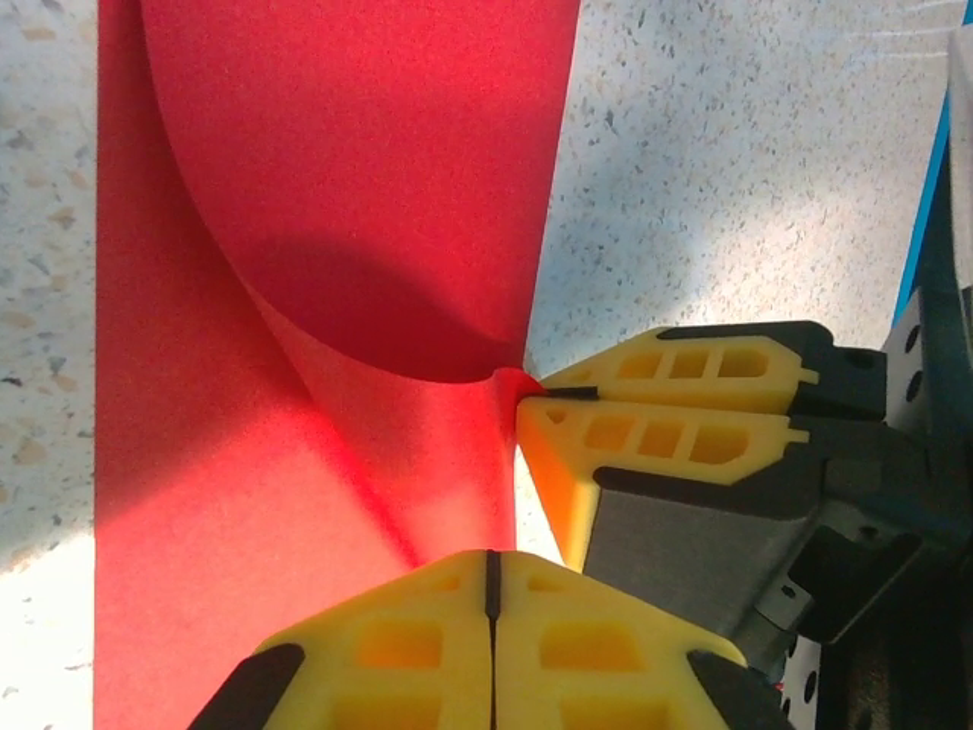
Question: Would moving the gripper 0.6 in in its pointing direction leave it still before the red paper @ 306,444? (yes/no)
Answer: yes

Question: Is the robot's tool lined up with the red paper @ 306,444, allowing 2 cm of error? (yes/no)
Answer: no

